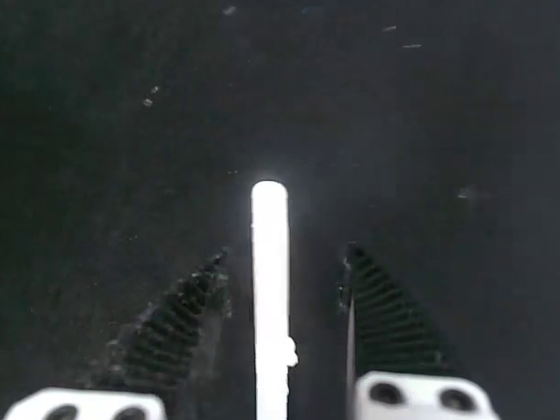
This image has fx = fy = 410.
What's the distance from my viewpoint to point (283,213)? A rough figure will do. Answer in a sentence.
I'd estimate 159 millimeters.
what depth is point (128,131) at
A rough figure will do. Answer in a sentence.
It's about 141 millimeters away.
How far is point (176,157) from where the picture was taken? A rough figure will do. Answer in a sentence.
I'd estimate 146 millimeters.
What's the depth of point (16,97) in this frame? A rough figure will do. Answer in a sentence.
I'd say 131 millimeters.
